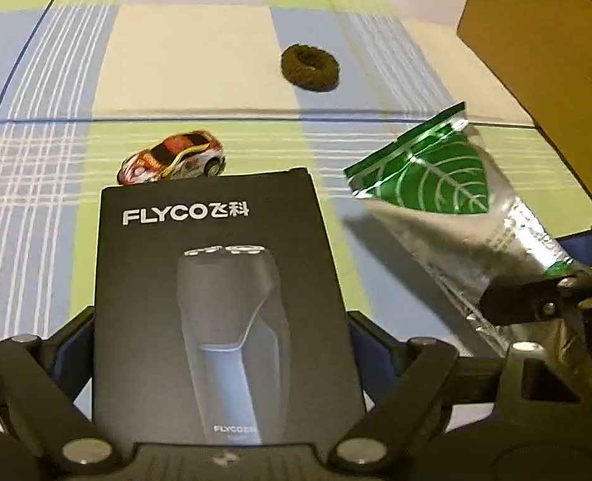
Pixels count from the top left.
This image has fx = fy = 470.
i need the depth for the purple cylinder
I can't tell, because I don't see any purple cylinder.
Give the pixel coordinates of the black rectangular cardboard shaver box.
(x=220, y=302)
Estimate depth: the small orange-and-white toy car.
24.9 centimeters
